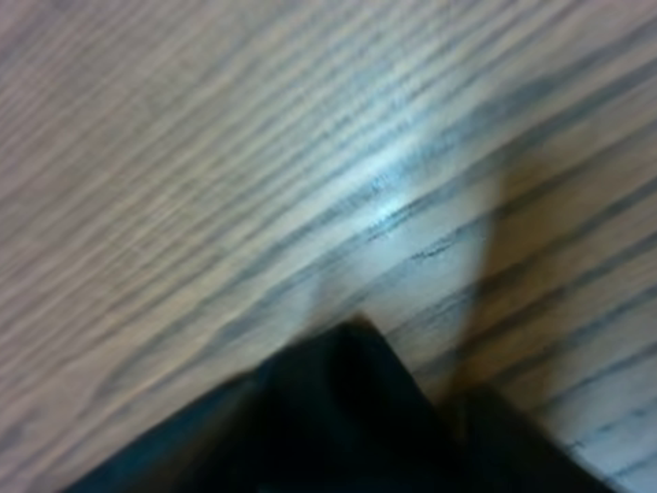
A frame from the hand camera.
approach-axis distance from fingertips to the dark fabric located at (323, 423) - 0.5 cm
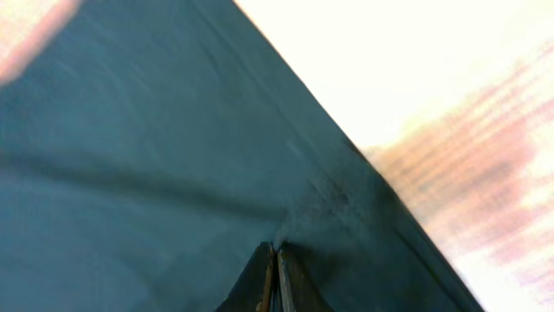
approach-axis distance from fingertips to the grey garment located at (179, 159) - 7.9 cm
